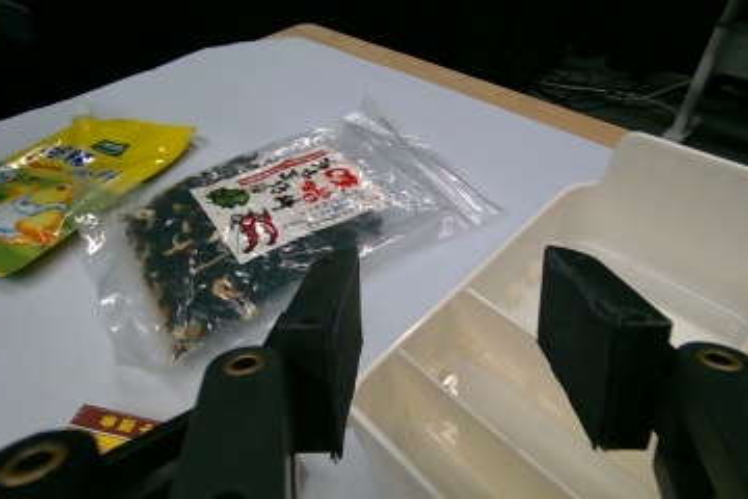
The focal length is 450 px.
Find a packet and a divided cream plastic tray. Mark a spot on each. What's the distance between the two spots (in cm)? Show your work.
Packet: pixel (341, 188), depth ≈ 36.1 cm
Divided cream plastic tray: pixel (726, 240), depth ≈ 26.0 cm
Difference in the image plane ≈ 24.2 cm
Depth difference = 36.1 - 26.0 = 10.1 cm
Total distance = √(difference in the image plane² + depth difference²) = √(24.2² + 10.1²) = 26.2 cm
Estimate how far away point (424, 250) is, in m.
0.33
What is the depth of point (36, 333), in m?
0.29
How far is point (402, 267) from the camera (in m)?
0.32
